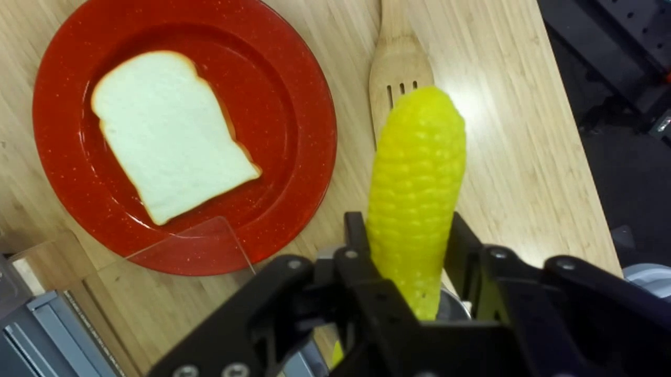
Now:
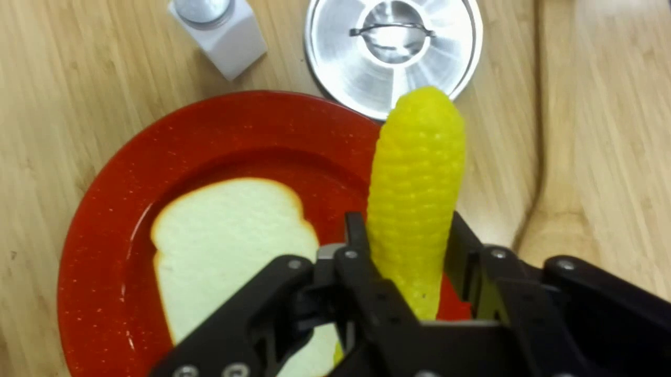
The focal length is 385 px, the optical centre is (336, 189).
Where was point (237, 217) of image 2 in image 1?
[150, 83]
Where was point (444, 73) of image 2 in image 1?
out of view
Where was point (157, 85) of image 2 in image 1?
out of view
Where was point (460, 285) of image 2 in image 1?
on the gripper
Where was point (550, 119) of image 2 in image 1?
out of view
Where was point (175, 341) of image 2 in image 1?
[133, 181]
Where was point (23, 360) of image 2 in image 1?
[38, 214]
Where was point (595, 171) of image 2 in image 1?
out of view
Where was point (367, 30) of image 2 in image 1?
out of view
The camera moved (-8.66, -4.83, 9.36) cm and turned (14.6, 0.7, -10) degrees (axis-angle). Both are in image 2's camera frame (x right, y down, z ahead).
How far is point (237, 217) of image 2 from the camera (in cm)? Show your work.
Same point in image 1: (150, 83)
Lens distortion: small
Corrected for the turn = (150, 83) rotated by (-14.6, -0.7, 10) degrees = (165, 153)
Disparity in x = 165 - 237 = -72 px
Pixels from centre = 165 - 336 = -171 px
Depth = (focal length * move right - pixels from centre * move ahead) / disparity = (385 * (-8.66) - (-171) * 9.36) / (-72) = (-3334.1 - (-1600.56)) / (-72) = -1733.54 / (-72) = 24.1 cm
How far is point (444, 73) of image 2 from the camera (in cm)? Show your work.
Same point in image 1: out of view, so can't triangulate
Depth by eye: about 25.4 cm
